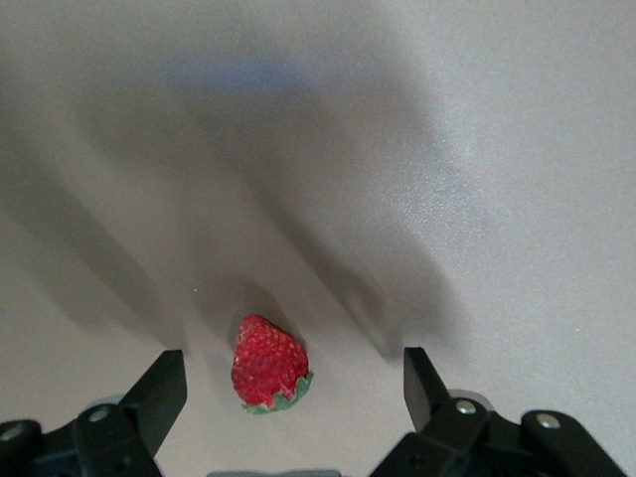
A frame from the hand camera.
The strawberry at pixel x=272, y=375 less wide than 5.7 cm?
yep

